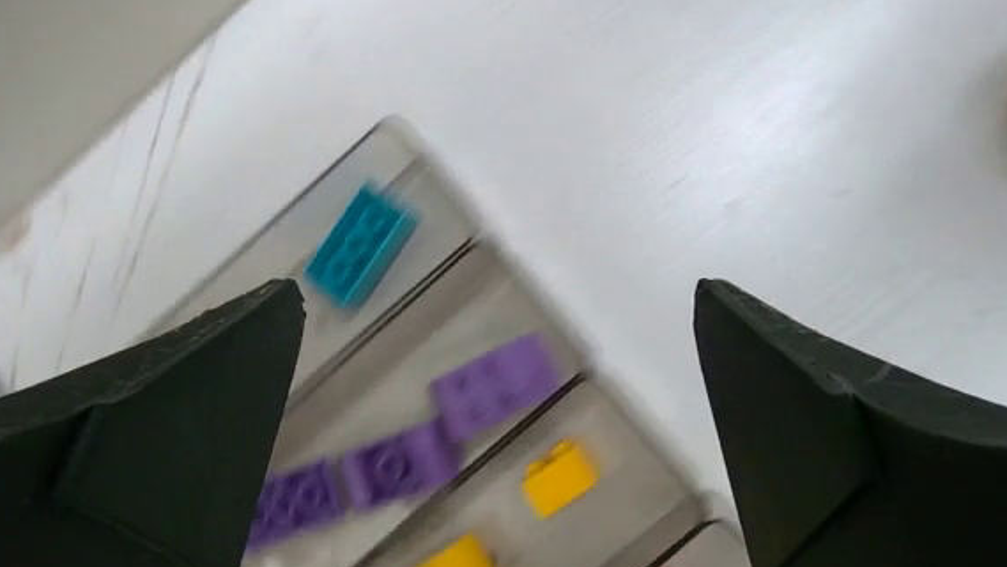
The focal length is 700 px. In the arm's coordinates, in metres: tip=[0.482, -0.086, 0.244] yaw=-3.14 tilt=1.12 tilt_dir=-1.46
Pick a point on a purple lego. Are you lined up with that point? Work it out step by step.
Purple lego: at (512, 378)
Spot straight below the gripper: (607, 338)
Offset right in the picture: about -0.041 m
Offset up in the picture: about -0.020 m
Picture right, in the arm's axes = (cos(yaw), sin(yaw)) = (cos(-3.14), sin(-3.14)) = (-1.000, -0.002)
Picture up, in the arm's axes = (-sin(yaw), cos(yaw)) = (0.002, -1.000)
Move = offset right * picture right + offset up * picture up = -0.041 * (-1.000, -0.002) + (-0.020) * (0.002, -1.000) = (0.041, 0.020) m
Goal = tip + move = (0.482, -0.086) + (0.041, 0.020) = (0.523, -0.066) m
Length of the move = sqrt(0.041^2 + 0.020^2) = 0.046 m
Lined up (within 0.02 m)? 0.046 >= 0.02, so no
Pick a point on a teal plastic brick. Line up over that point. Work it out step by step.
Teal plastic brick: at (347, 266)
Spot straight below the gripper: (607, 338)
Offset right in the picture: about -0.139 m
Offset up in the picture: about 0.040 m
Picture right, in the arm's axes = (cos(yaw), sin(yaw)) = (cos(-3.14), sin(-3.14)) = (-1.000, -0.002)
Picture up, in the arm's axes = (-sin(yaw), cos(yaw)) = (0.002, -1.000)
Move = offset right * picture right + offset up * picture up = -0.139 * (-1.000, -0.002) + 0.040 * (0.002, -1.000) = (0.139, -0.040) m
Goal = tip + move = (0.482, -0.086) + (0.139, -0.040) = (0.621, -0.126) m
Length of the move = sqrt(0.139^2 + (-0.040)^2) = 0.145 m
Lined up before the move (within 0.02 m)? 0.145 >= 0.02, so no
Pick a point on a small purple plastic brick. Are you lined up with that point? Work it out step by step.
Small purple plastic brick: at (299, 500)
Spot straight below the gripper: (607, 338)
Offset right in the picture: about -0.159 m
Offset up in the picture: about -0.082 m
Picture right, in the arm's axes = (cos(yaw), sin(yaw)) = (cos(-3.14), sin(-3.14)) = (-1.000, -0.002)
Picture up, in the arm's axes = (-sin(yaw), cos(yaw)) = (0.002, -1.000)
Move = offset right * picture right + offset up * picture up = -0.159 * (-1.000, -0.002) + (-0.082) * (0.002, -1.000) = (0.159, 0.082) m
Goal = tip + move = (0.482, -0.086) + (0.159, 0.082) = (0.641, -0.004) m
Length of the move = sqrt(0.159^2 + 0.082^2) = 0.179 m
Lined up (within 0.02 m)? 0.179 >= 0.02, so no
